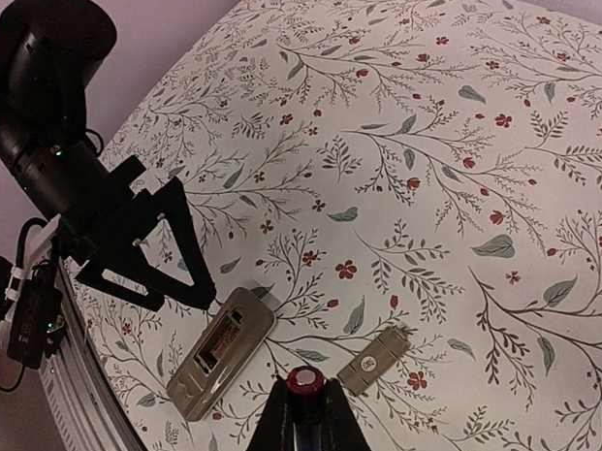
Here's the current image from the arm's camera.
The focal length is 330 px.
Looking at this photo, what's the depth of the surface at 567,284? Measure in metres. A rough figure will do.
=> 0.18 m
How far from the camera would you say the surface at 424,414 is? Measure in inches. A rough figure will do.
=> 8 in
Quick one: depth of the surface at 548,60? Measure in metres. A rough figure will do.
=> 0.26 m
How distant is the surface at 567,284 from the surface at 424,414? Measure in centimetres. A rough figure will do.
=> 14 cm
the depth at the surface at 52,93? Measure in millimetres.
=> 140 mm
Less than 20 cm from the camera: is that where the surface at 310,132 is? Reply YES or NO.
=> NO
